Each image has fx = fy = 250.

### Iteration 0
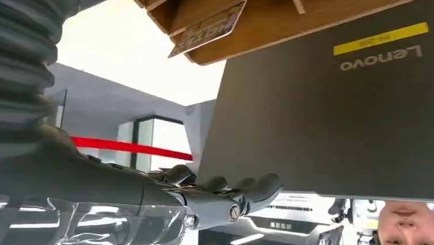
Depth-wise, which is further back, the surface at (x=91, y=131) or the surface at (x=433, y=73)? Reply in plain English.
Of the surface at (x=91, y=131) and the surface at (x=433, y=73), the one farther from the camera is the surface at (x=91, y=131).

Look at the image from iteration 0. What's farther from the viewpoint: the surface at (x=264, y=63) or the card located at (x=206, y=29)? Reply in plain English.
Comparing how far the surface at (x=264, y=63) and the card located at (x=206, y=29) are from the camera, the farther is the surface at (x=264, y=63).


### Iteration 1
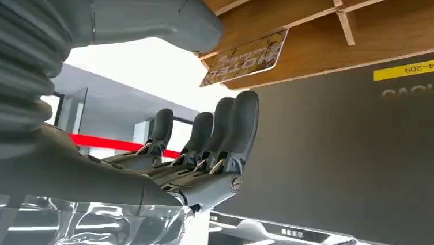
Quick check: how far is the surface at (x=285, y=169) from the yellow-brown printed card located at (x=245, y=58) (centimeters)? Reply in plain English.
Taking depth into account, the surface at (x=285, y=169) and the yellow-brown printed card located at (x=245, y=58) are 11.3cm apart.

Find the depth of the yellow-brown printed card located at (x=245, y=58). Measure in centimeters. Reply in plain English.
The distance from the camera to the yellow-brown printed card located at (x=245, y=58) is 14.3cm.

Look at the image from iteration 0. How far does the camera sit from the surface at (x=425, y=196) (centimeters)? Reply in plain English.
From the lens, the surface at (x=425, y=196) is about 14.4cm away.

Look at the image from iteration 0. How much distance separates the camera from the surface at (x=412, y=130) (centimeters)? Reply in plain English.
Looking through the camera, the surface at (x=412, y=130) is about 16.3cm away.

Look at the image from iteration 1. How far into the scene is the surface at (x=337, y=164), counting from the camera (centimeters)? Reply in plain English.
Relative to the camera, the surface at (x=337, y=164) sits at a depth of 19.0cm.

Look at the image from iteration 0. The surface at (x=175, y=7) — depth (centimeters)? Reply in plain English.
The camera's distance to the surface at (x=175, y=7) comes out to 19.5cm.

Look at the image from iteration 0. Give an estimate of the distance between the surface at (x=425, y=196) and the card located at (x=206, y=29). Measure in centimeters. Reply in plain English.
The 3D distance between the surface at (x=425, y=196) and the card located at (x=206, y=29) comes to 16.5cm.

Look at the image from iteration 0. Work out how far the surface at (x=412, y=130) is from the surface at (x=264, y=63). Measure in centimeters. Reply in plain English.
The straight-line distance between the surface at (x=412, y=130) and the surface at (x=264, y=63) is 14.8cm.

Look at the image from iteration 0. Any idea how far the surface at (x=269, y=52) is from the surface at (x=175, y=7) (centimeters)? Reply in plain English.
The actual distance between the surface at (x=269, y=52) and the surface at (x=175, y=7) is close to 11.7cm.

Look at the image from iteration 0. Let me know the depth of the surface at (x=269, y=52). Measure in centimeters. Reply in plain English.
The distance between the lens and the surface at (x=269, y=52) is 27.0cm.

